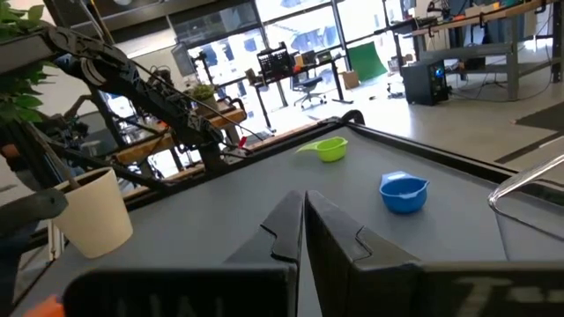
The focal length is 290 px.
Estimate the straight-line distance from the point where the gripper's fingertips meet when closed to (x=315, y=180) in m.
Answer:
0.435

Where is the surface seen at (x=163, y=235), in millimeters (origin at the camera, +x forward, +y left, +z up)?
(533, 220, -141)

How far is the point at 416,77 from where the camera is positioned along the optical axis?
3104 mm

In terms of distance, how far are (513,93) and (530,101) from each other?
16.8cm

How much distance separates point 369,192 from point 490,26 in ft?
11.514

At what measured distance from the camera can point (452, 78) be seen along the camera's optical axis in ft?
11.658

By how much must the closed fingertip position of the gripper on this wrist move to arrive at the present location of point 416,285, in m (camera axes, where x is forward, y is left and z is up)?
(-0.071, -0.008, 0.002)

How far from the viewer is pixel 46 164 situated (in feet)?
2.151

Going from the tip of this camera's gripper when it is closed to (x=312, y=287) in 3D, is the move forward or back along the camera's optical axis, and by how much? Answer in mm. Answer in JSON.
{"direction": "forward", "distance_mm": 195}

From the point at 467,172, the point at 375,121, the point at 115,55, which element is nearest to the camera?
the point at 467,172

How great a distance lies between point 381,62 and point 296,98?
4.544 feet

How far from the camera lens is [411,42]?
3.795 meters

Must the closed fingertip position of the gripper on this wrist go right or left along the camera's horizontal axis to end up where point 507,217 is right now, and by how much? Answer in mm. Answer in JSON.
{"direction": "right", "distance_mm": 159}

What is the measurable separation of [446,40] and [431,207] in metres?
3.833

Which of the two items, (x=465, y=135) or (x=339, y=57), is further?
(x=339, y=57)

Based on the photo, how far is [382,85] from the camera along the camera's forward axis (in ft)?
13.699

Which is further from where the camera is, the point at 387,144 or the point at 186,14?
the point at 186,14

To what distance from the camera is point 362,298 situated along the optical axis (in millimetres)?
55

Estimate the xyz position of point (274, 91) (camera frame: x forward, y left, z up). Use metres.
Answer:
(3.952, 0.096, 0.951)

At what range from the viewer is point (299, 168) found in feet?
2.040

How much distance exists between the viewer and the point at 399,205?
1.189 feet

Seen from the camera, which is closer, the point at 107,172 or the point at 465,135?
the point at 107,172

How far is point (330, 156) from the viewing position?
0.593 metres

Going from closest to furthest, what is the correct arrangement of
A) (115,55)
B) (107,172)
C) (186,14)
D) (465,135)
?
(115,55), (107,172), (465,135), (186,14)

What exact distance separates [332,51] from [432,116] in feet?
6.574

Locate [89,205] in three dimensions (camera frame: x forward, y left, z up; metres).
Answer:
(0.506, 0.342, -0.081)

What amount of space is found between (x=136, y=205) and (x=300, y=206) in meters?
0.746
